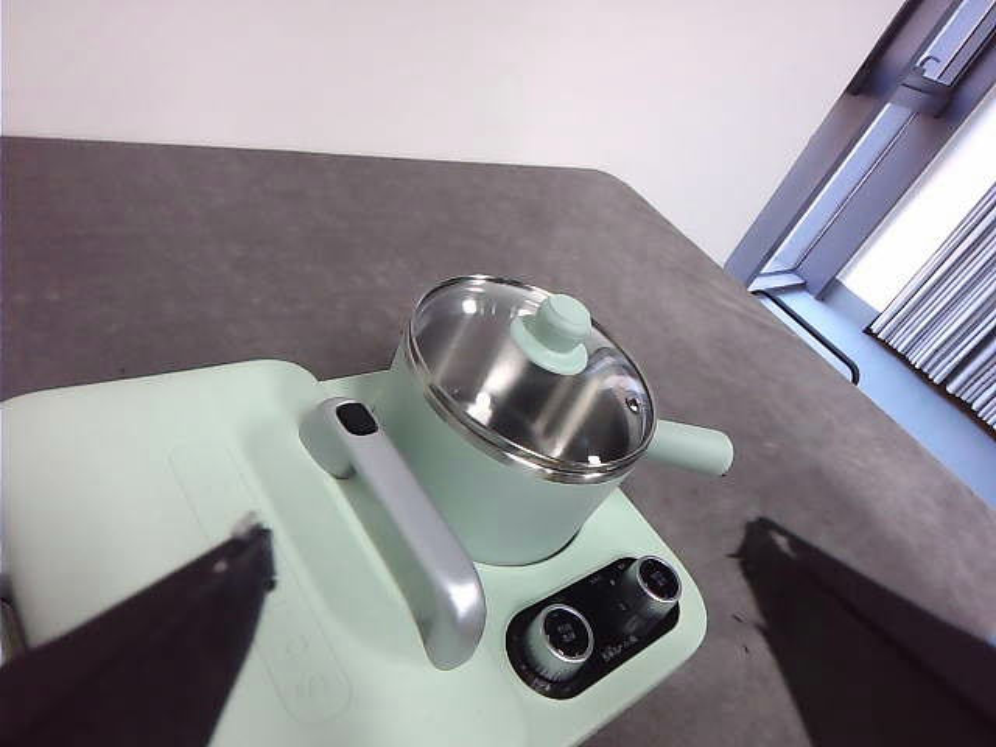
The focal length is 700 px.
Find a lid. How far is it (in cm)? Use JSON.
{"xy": [514, 361], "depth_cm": 39.3}
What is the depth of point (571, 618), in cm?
37.8
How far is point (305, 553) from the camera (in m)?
0.324
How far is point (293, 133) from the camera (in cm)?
76.1
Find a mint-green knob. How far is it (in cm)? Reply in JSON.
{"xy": [551, 335], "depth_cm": 38.6}
